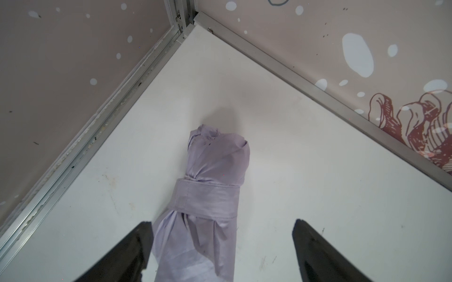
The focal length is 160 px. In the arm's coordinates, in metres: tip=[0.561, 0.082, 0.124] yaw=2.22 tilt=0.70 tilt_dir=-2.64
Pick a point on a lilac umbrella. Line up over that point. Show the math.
Lilac umbrella: pixel (195, 231)
Spot straight below the gripper: (216, 209)
Offset right in the image ≈ -0.020 m
Offset up in the image ≈ -0.019 m
Image right, in the arm's axes = (cos(yaw), sin(yaw)) = (cos(2.22), sin(2.22)) = (-0.605, 0.797)
Image up, in the arm's axes = (-sin(yaw), cos(yaw)) = (-0.797, -0.605)
Move = offset right × image right + offset up × image up = -0.020 × (-0.605, 0.797) + (-0.019) × (-0.797, -0.605) = (0.027, -0.004) m
Target = tip + move = (0.561, 0.082) + (0.027, -0.004) = (0.588, 0.078) m
Length of the move = √(0.027² + (-0.004)²) = 0.027 m
Lined up to begin with (within 0.02 m)? 0.027 ≥ 0.02, so no
